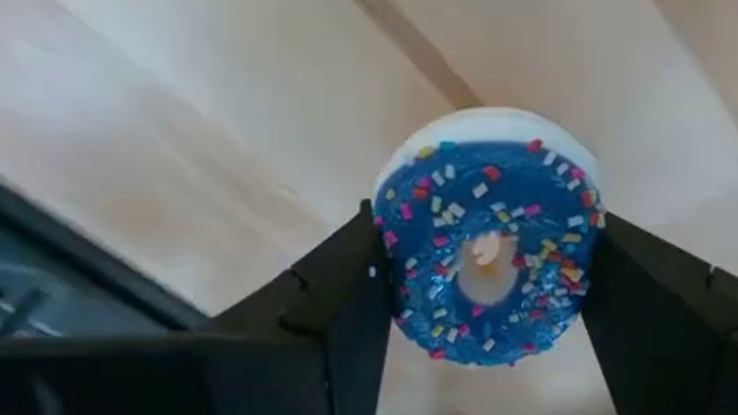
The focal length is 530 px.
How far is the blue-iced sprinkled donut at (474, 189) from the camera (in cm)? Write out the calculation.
True size ≈ 3.4 cm
Opposite edges: (391, 255), (592, 251)
Size in the image = sqrt((592 - 391)^2 + (255 - 251)^2) = 201 px
Distance from the camera = focal length * true size / size in the image = 530 * 3.4 / 201 = 9.0 cm
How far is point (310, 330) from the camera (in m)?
0.059
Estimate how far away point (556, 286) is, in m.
0.092
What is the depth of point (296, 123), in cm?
11.1
